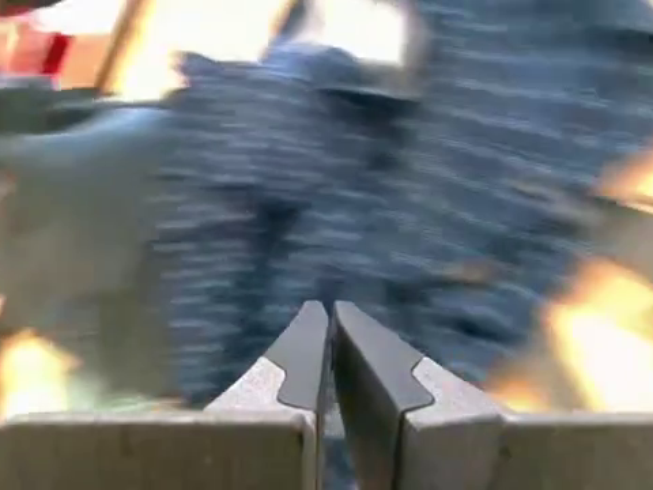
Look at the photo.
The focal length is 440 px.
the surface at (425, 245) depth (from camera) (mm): 217
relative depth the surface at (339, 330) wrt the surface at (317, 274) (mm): -153
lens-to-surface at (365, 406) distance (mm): 77
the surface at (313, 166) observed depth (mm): 251
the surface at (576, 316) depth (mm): 207
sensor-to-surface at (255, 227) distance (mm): 266
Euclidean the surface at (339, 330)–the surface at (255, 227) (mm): 184
